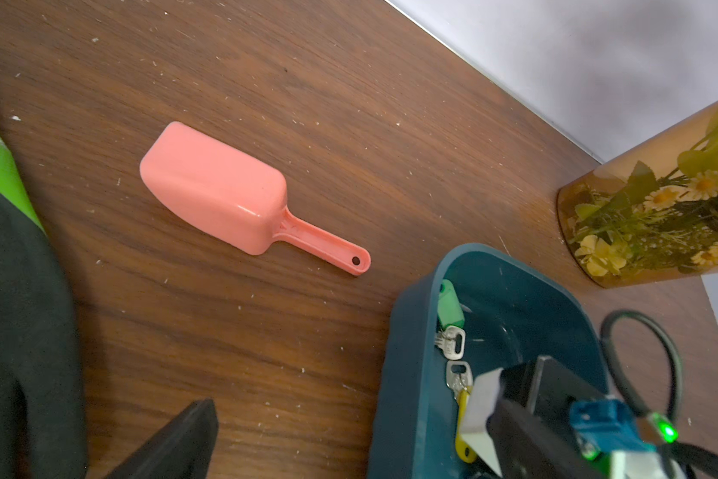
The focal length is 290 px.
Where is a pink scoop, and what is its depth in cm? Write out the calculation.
Location: (217, 187)
Endpoints: (146, 153), (369, 265)
Size in the image = sqrt((369 - 146)^2 + (265 - 153)^2) = 250 px
Physical size ≈ 15.5 cm
Depth = focal length * physical size / size in the image = 290 * 15.5 / 250 = 18.0 cm
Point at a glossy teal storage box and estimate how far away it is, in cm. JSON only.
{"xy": [526, 320], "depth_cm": 24.8}
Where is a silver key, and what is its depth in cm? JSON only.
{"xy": [446, 338], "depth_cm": 23.1}
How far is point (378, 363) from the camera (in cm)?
20.8
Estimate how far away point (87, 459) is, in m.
0.122
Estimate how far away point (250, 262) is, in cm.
19.0
